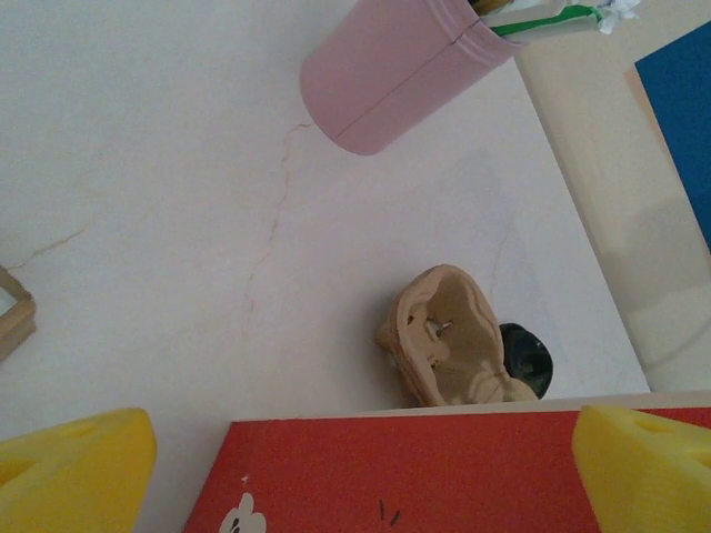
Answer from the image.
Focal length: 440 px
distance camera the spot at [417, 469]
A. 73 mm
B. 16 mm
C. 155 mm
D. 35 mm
C.
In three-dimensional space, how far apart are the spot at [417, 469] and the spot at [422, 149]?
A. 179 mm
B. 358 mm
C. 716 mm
B.
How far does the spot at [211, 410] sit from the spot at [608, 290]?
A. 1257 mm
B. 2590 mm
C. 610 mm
C.
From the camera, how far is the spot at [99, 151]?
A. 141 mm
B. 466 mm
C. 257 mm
C.
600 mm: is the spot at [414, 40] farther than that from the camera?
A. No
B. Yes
A.
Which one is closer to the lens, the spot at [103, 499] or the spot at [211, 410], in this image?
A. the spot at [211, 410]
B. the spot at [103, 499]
B.
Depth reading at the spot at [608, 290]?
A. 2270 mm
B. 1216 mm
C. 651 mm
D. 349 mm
C.
